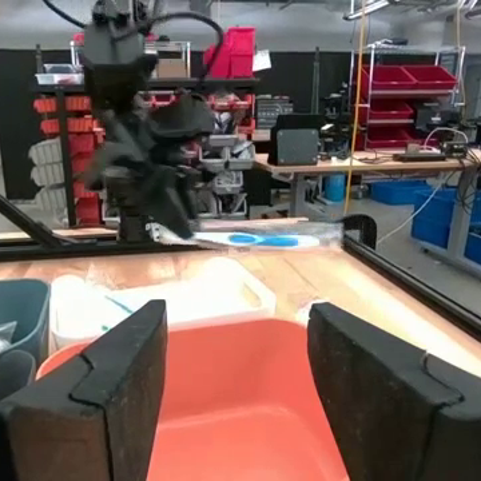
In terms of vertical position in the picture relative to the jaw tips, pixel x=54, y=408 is further down.
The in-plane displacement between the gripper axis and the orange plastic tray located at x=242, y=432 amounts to 31 millimeters to the right and 220 millimeters down.
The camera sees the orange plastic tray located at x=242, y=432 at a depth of 361 millimeters.
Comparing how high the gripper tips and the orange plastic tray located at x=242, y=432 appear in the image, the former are higher.
